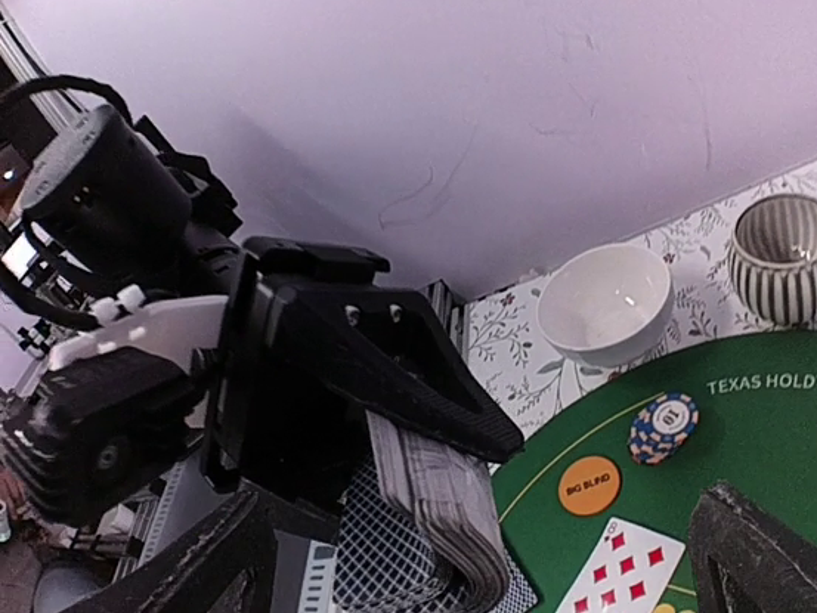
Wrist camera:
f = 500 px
Operator: Scanning the gripper right-to-left across the camera view, does it line up with the orange disc before or after crossing where it is now?
A. before
B. after
Robot: A. before
Operator: If you edit the photo so the striped cup and the orange disc trade places, would the orange disc then be on the right or left of the striped cup?
A. left
B. right
Robot: B. right
Operator: Which is nearer to bumping into the bottom border of the picture: the striped cup or the orange disc?
A. the striped cup
B. the orange disc
Robot: B. the orange disc
Operator: If the next step is backing off from the striped cup, which way, left or right in the camera image, should the gripper head?
A. right
B. left
Robot: B. left
Operator: Suppose the picture is drawn on a screen starting at its bottom row. Which shows up first, the orange disc or the striped cup?
A. the orange disc
B. the striped cup
Robot: A. the orange disc
